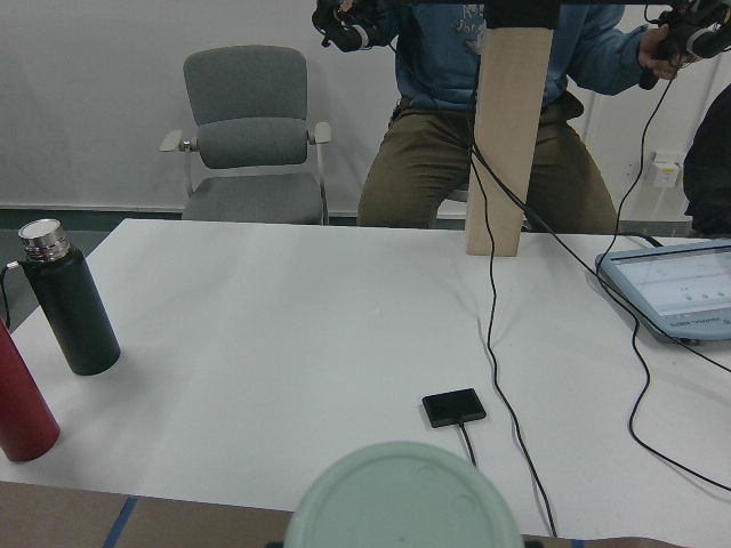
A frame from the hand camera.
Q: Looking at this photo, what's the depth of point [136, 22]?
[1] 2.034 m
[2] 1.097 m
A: [1]
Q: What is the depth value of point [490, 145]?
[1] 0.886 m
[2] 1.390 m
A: [1]
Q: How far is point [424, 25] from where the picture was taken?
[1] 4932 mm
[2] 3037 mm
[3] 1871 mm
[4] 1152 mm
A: [4]
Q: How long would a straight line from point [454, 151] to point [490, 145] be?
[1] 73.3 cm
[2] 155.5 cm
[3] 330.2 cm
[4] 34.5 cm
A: [4]
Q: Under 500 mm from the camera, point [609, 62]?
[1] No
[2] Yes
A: [1]
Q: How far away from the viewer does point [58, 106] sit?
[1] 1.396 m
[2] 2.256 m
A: [2]
